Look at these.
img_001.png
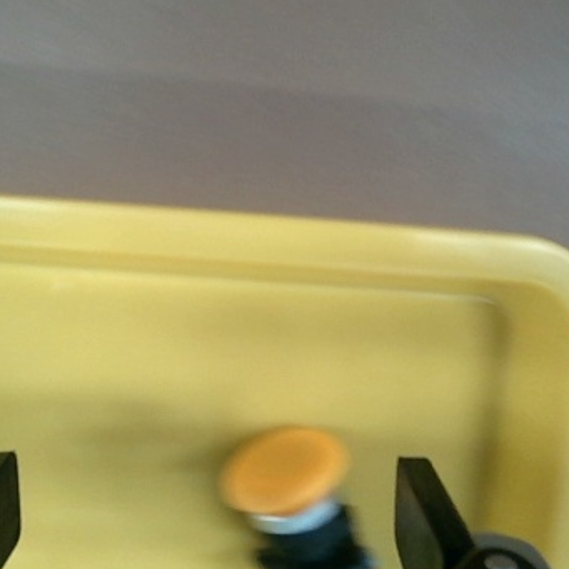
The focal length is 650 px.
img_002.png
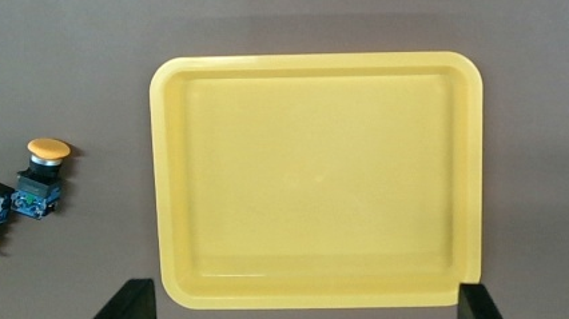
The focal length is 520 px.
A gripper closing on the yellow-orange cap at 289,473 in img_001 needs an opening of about four centimetres.
